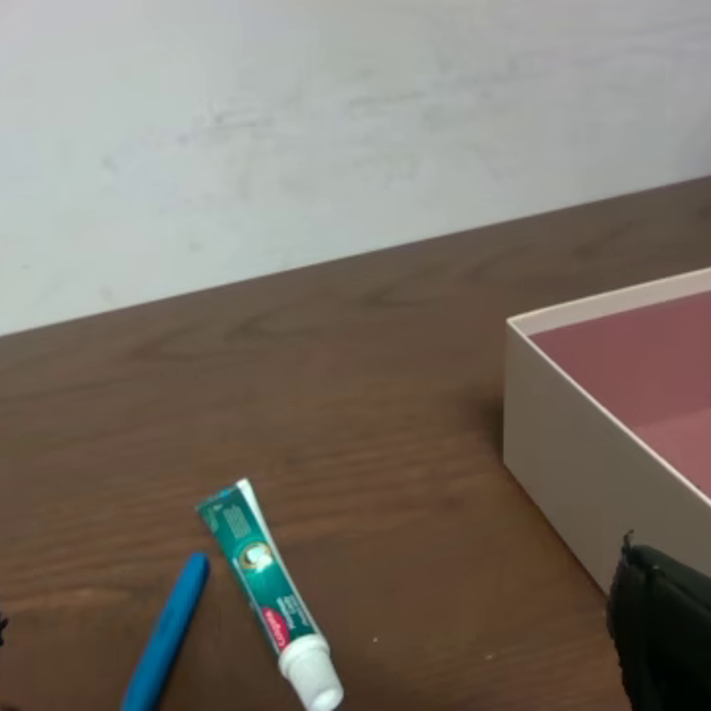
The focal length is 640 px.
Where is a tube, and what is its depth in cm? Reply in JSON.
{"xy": [232, 514], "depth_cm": 33.3}
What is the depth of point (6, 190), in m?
0.544
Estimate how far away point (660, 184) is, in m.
0.665
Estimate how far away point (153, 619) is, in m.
0.301
